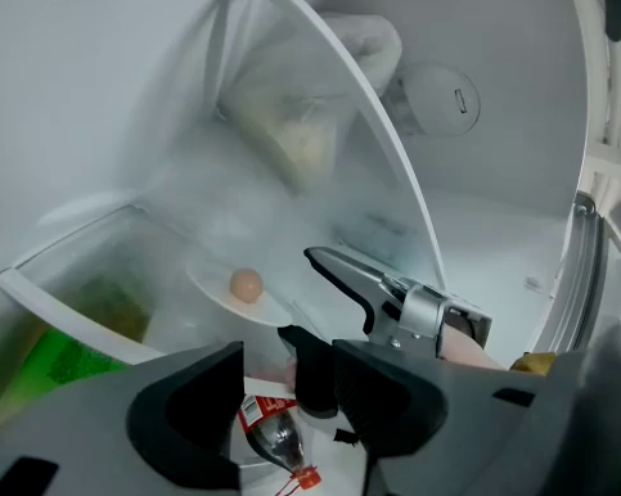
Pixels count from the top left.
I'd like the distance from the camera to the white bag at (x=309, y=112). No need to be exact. Roughly 24 centimetres from the viewpoint.
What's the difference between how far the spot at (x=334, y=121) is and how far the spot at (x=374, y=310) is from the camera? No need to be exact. About 11 centimetres further away.
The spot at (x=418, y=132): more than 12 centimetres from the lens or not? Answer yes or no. yes
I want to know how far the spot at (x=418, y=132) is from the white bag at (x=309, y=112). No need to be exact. Around 20 centimetres, point to point.
